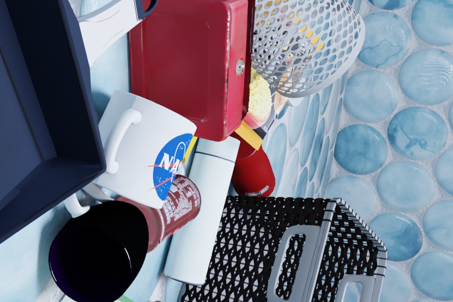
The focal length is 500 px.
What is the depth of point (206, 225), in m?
0.74
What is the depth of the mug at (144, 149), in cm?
48.8
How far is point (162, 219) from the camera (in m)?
0.58
